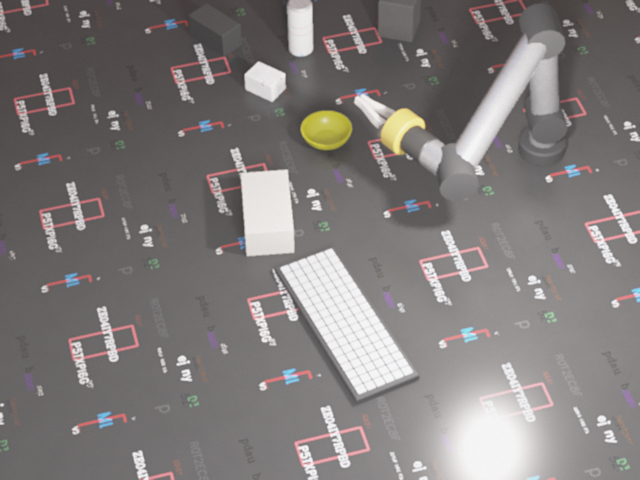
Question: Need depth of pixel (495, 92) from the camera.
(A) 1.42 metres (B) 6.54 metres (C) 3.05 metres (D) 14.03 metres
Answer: C

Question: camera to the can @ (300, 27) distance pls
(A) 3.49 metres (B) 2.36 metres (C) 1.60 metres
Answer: A

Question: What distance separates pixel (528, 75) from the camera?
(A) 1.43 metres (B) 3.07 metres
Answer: B

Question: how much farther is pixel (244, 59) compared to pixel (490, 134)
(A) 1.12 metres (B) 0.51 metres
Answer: B

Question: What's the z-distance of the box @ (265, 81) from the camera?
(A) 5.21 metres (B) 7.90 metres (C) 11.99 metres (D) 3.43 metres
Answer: D

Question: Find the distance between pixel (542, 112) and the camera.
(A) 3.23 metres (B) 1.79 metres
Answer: A

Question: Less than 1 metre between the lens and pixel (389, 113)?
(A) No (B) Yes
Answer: A

